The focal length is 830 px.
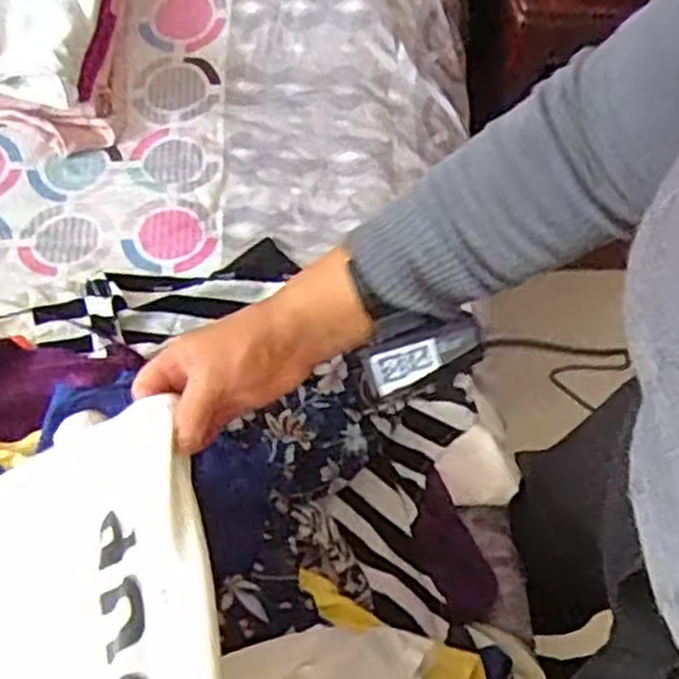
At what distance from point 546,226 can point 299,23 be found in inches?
25.01

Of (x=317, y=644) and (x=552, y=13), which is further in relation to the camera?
(x=552, y=13)

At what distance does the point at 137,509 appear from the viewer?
0.485 meters

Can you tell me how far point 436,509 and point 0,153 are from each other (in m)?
0.606

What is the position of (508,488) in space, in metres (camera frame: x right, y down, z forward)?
(0.157, 0.141, 0.786)

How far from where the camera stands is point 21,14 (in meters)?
0.923

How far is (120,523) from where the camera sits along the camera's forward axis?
1.599 feet

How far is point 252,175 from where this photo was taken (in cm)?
94.2

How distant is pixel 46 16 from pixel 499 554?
0.745 metres

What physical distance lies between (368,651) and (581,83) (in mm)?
394

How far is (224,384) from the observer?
50.5 centimetres

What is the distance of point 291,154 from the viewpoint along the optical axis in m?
0.956

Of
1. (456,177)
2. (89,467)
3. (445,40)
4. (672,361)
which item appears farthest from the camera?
(445,40)

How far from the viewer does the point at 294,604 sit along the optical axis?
23.33 inches

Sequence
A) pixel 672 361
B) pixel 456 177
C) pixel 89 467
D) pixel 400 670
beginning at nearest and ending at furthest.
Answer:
pixel 672 361 → pixel 456 177 → pixel 89 467 → pixel 400 670

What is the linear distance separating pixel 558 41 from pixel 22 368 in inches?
27.11

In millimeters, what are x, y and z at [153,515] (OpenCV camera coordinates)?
(-110, 104, 478)

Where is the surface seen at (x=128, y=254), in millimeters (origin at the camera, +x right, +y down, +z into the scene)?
(-225, -89, 877)

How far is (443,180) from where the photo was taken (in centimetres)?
46.6

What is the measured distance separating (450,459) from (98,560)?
1.355ft

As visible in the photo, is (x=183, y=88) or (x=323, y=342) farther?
(x=183, y=88)

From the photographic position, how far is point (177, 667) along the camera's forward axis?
0.428 meters

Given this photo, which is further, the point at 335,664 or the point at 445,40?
the point at 445,40
